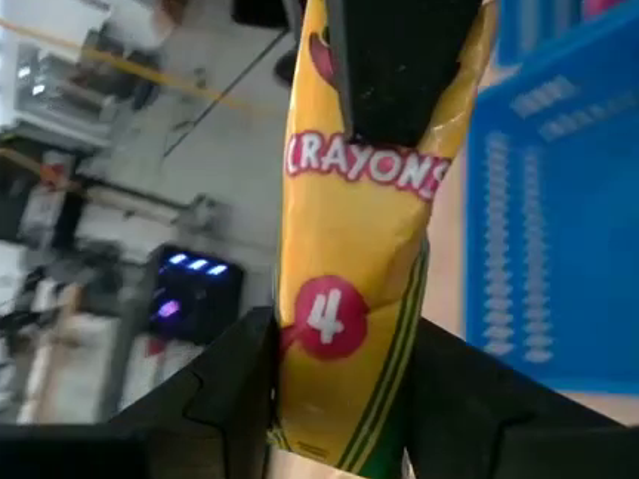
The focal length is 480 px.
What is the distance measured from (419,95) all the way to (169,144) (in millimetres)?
4302

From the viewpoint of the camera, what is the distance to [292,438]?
0.089 meters

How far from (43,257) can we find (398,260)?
3139 millimetres

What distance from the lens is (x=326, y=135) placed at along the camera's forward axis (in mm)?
81

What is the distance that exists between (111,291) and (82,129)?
1.592 m

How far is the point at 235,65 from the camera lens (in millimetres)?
3829

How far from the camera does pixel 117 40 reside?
4.537m

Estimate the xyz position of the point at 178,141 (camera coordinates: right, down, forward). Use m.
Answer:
(-1.245, -0.863, 4.113)

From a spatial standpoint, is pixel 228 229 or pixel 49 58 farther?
pixel 49 58

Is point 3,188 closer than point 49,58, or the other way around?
point 3,188

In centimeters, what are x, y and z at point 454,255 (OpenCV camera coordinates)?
(8.8, 1.0, 32.3)

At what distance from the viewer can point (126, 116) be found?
3904mm

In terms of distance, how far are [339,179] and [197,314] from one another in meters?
2.473

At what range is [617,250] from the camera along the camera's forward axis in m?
0.239

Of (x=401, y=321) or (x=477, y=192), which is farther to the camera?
(x=477, y=192)

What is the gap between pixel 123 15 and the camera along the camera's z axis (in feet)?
14.856

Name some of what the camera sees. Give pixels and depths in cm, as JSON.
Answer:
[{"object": "crayon packet", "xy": [358, 263], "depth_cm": 8.3}]

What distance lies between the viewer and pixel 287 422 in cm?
8.8
